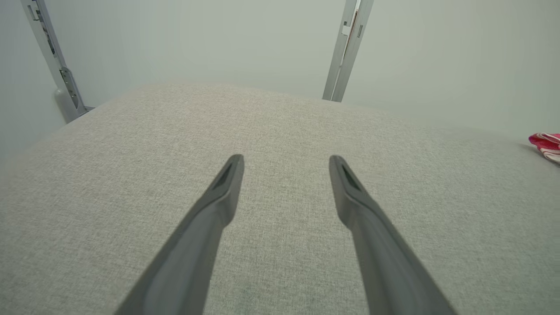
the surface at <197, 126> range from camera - 309 mm.
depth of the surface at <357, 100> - 797 mm.
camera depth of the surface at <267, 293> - 159 mm.
